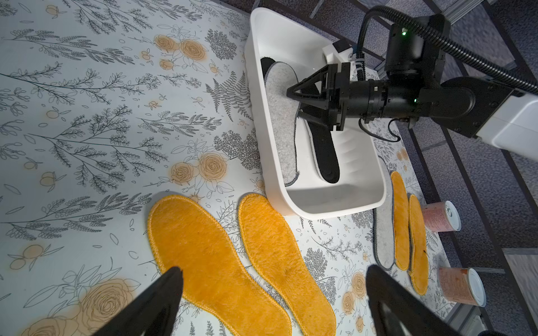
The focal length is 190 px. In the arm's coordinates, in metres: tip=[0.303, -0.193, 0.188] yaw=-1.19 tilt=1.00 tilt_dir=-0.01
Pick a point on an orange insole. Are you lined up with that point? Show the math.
Orange insole: pixel (189, 240)
Where the gripper would land, going straight down: (201, 265)
Gap right in the picture ≈ -0.018 m
Gap up in the picture ≈ 0.025 m
Picture right, in the arm's axes = (cos(yaw), sin(yaw)) = (cos(-1.19), sin(-1.19)) = (0.372, -0.928)
Picture up, in the arm's axes = (-sin(yaw), cos(yaw)) = (0.928, 0.372)
Move = gap right × picture right + gap up × picture up = -0.018 × (0.372, -0.928) + 0.025 × (0.928, 0.372) = (0.017, 0.026) m
Target = tip + move = (0.303, -0.193) + (0.017, 0.026) = (0.320, -0.167) m
Length of the move = √(0.017² + 0.026²) = 0.031 m
Lined up (within 0.02 m)? 0.031 ≥ 0.02, so no
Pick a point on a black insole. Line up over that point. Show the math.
Black insole: pixel (322, 139)
Where the gripper would land, going straight down: (201, 265)
Gap right in the picture ≈ 0.208 m
Gap up in the picture ≈ 0.218 m
Picture right, in the arm's axes = (cos(yaw), sin(yaw)) = (cos(-1.19), sin(-1.19)) = (0.372, -0.928)
Picture up, in the arm's axes = (-sin(yaw), cos(yaw)) = (0.928, 0.372)
Move = gap right × picture right + gap up × picture up = 0.208 × (0.372, -0.928) + 0.218 × (0.928, 0.372) = (0.280, -0.112) m
Target = tip + move = (0.303, -0.193) + (0.280, -0.112) = (0.583, -0.305) m
Length of the move = √(0.280² + (-0.112)²) = 0.302 m
Lined up to begin with (within 0.02 m)? 0.302 ≥ 0.02, so no
